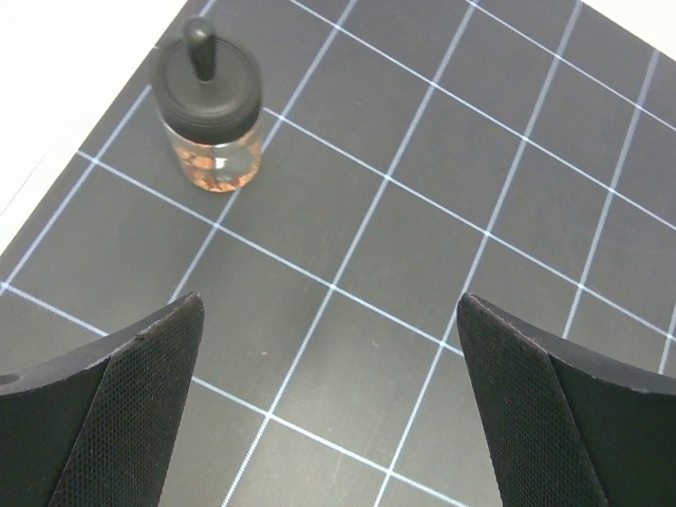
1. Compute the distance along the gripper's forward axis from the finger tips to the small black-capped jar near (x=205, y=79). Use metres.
About 0.138 m
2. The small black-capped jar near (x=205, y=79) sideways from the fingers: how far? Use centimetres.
Left by 6.9 cm
